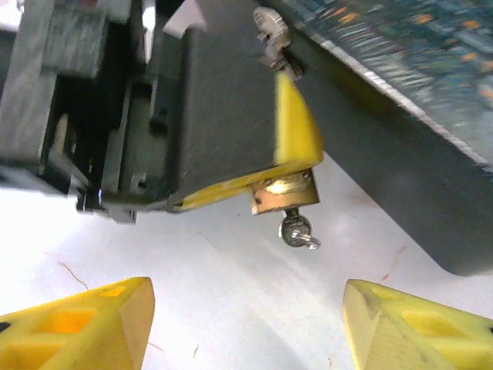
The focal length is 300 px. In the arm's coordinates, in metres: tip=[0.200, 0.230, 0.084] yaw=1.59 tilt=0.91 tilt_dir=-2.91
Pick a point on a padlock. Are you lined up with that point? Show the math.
Padlock: at (283, 191)
Where the gripper would land if lowered straight down: (284, 303)
Gap right in the picture ~ 0.010 m
Gap up in the picture ~ 0.041 m
Picture right, in the arm's axes = (cos(yaw), sin(yaw)) = (cos(1.59), sin(1.59)) = (-0.019, 1.000)
Picture up, in the arm's axes = (-sin(yaw), cos(yaw)) = (-1.000, -0.019)
Move = gap right * picture right + gap up * picture up = 0.010 * (-0.019, 1.000) + 0.041 * (-1.000, -0.019) = (-0.041, 0.009) m
Goal = tip + move = (0.200, 0.230) + (-0.041, 0.009) = (0.159, 0.239) m
Distance to move = sqrt((-0.041)**2 + 0.009**2) = 0.042 m
Lined up (within 0.02 m)? 0.042 >= 0.02, so no
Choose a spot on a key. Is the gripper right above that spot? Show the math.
Key: at (298, 230)
Where the gripper would land if lowered straight down: (284, 303)
Gap right in the picture ~ 0.014 m
Gap up in the picture ~ 0.027 m
Picture right, in the arm's axes = (cos(yaw), sin(yaw)) = (cos(1.59), sin(1.59)) = (-0.019, 1.000)
Picture up, in the arm's axes = (-sin(yaw), cos(yaw)) = (-1.000, -0.019)
Move = gap right * picture right + gap up * picture up = 0.014 * (-0.019, 1.000) + 0.027 * (-1.000, -0.019) = (-0.027, 0.013) m
Goal = tip + move = (0.200, 0.230) + (-0.027, 0.013) = (0.173, 0.243) m
Distance to move = sqrt((-0.027)**2 + 0.013**2) = 0.030 m
Lined up (within 0.02 m)? 0.030 >= 0.02, so no
